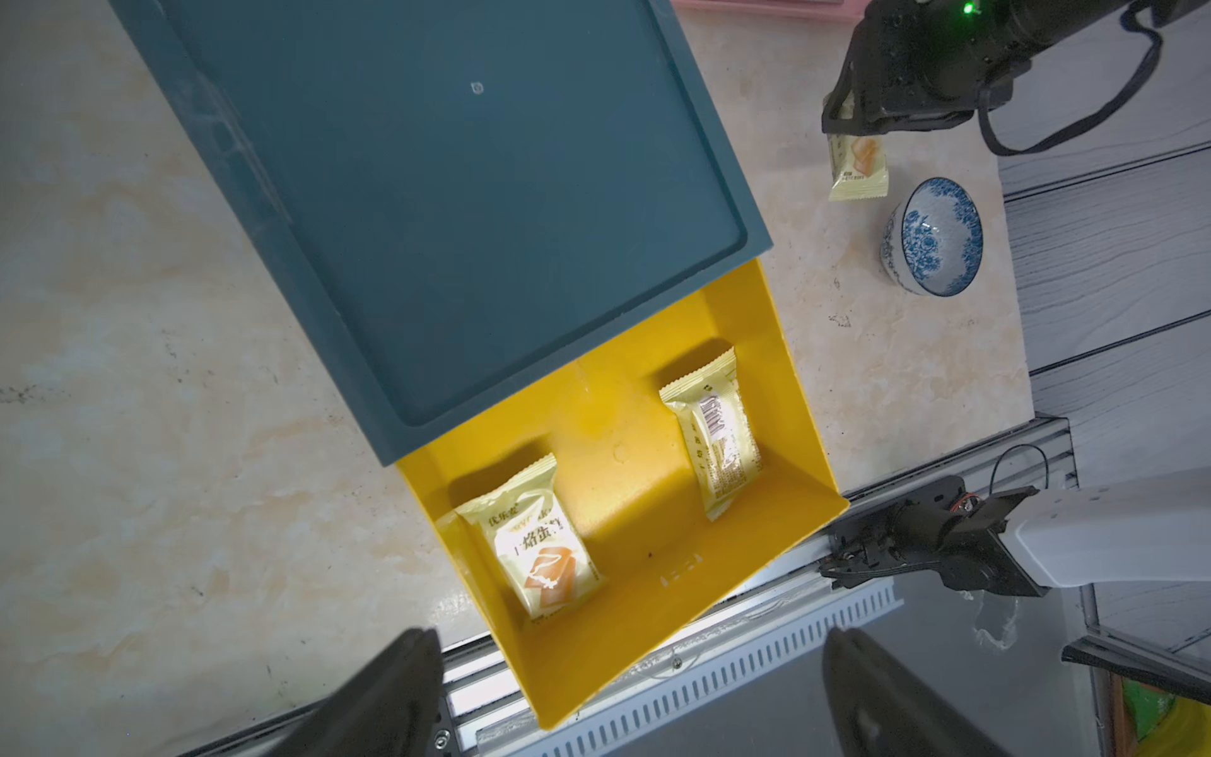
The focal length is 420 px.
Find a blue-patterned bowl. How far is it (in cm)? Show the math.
Pixel: (933, 235)
Endpoints: (897, 282), (974, 203)
Size in pixels = sqrt((974 - 897)^2 + (282 - 203)^2) = 110 px
Real size ≈ 12.6 cm
Distance = focal length * real size / size in pixels = 420 * 12.6 / 110 = 48.1 cm
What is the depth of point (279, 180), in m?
0.144
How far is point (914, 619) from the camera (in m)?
0.503
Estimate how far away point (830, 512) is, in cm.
22.6
